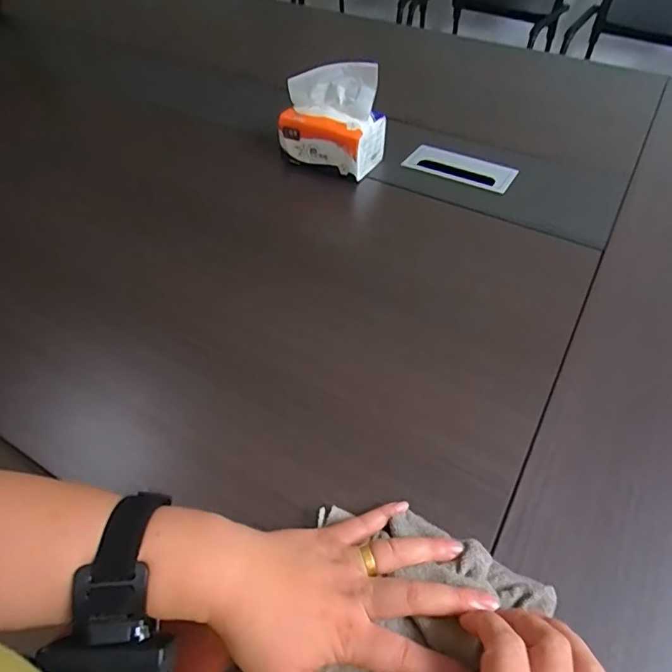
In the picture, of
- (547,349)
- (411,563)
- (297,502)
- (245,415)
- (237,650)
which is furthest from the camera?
(547,349)

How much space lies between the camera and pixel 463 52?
49.90 inches

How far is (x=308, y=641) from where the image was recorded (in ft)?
0.905

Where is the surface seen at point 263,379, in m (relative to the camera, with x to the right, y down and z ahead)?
(-0.067, 0.040, 0.456)

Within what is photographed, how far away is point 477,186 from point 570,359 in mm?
335

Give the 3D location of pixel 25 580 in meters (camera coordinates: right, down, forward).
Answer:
(-0.159, 0.126, 0.254)

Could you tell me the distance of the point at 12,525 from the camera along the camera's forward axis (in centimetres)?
26.2

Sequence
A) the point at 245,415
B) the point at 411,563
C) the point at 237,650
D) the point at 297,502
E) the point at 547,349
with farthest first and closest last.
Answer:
the point at 547,349 → the point at 245,415 → the point at 297,502 → the point at 411,563 → the point at 237,650

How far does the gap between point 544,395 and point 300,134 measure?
473 millimetres

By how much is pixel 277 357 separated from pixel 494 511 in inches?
9.13

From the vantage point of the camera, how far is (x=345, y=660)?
0.917 feet

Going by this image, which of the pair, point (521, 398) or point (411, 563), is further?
point (521, 398)

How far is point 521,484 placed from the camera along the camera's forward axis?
0.388 meters

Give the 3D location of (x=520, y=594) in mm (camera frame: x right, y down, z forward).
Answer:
(118, 166, 318)

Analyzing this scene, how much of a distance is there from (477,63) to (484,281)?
892 mm

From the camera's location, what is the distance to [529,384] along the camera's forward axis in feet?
1.517

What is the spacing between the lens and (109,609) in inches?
10.15

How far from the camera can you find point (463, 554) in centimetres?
33.7

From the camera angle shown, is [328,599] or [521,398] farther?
[521,398]

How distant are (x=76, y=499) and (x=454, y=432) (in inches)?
11.31

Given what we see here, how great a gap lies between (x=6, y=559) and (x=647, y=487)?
1.428 ft

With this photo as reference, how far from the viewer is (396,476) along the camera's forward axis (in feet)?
1.274

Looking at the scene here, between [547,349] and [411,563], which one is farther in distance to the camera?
[547,349]
